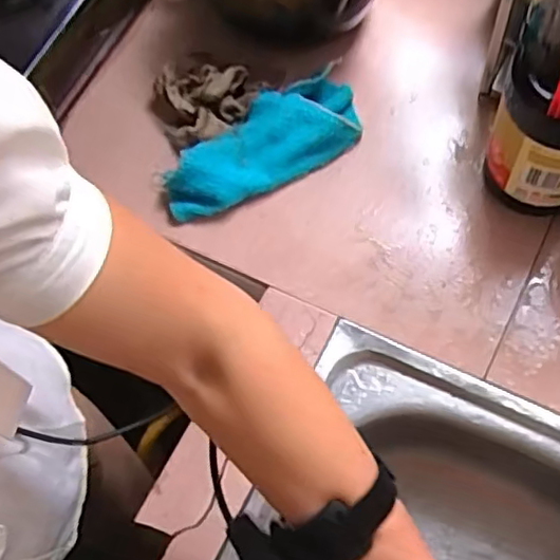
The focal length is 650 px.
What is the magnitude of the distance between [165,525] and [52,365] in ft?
0.543

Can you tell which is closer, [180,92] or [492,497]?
[492,497]

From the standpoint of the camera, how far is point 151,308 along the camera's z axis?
31.8 centimetres

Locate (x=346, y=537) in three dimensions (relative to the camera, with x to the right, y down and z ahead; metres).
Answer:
(0.037, 0.143, 0.346)

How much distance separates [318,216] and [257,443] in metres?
0.338

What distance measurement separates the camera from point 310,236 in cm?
63.8

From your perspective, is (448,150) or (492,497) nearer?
(492,497)

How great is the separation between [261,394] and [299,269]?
0.289 metres

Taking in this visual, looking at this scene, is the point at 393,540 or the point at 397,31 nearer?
the point at 393,540

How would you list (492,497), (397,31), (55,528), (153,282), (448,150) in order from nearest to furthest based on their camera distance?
(153,282) → (55,528) → (492,497) → (448,150) → (397,31)

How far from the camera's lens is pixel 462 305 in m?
0.581

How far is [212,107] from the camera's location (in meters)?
0.674

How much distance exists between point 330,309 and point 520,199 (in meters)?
0.204

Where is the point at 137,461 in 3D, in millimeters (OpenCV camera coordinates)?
(-177, 229, 816)

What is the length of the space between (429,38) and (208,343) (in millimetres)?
536

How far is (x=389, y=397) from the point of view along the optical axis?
572 mm

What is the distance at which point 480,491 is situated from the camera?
1.976 feet

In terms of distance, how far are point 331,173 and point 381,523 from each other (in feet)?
1.280

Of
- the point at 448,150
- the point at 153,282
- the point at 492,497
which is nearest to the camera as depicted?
the point at 153,282

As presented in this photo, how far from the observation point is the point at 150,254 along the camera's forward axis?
1.039ft

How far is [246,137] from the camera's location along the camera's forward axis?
0.659 m

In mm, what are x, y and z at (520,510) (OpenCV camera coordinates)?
(227, 218, 580)

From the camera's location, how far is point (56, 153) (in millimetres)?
269
